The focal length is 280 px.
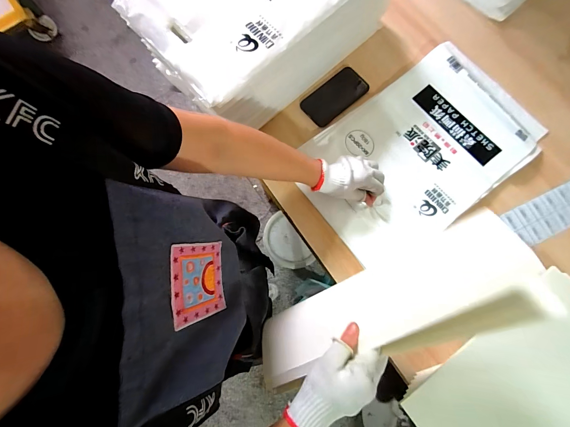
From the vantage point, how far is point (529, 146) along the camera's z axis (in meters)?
0.574

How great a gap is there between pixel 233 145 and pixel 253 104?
18.1 cm

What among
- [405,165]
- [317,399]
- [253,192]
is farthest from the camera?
[253,192]

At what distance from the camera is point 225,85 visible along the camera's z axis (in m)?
0.424

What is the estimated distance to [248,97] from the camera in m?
0.507

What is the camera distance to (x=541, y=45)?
2.114 ft

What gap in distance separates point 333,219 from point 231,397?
1105 mm

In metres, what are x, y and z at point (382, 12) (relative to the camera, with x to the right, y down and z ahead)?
(0.224, -0.465, 0.637)

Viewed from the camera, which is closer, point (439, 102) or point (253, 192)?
point (439, 102)

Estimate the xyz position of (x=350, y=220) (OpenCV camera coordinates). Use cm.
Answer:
(13.2, 1.5, 55.8)

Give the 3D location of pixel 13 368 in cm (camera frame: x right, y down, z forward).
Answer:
(-14.7, 8.4, 15.0)

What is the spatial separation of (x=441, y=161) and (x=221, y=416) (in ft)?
4.374

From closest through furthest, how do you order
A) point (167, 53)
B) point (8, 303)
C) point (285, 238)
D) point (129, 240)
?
point (8, 303) → point (129, 240) → point (167, 53) → point (285, 238)

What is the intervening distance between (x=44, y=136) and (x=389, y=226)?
50.7 cm

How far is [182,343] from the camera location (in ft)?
0.856

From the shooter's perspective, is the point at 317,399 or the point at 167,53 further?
the point at 167,53

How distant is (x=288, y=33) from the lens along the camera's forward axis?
1.451 ft

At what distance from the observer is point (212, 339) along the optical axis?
11.36 inches

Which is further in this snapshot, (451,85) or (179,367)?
(451,85)

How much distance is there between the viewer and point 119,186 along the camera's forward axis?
226 millimetres

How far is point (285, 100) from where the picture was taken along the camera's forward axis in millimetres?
584

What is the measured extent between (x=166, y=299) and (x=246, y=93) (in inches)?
14.82

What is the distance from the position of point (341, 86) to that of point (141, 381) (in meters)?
0.625
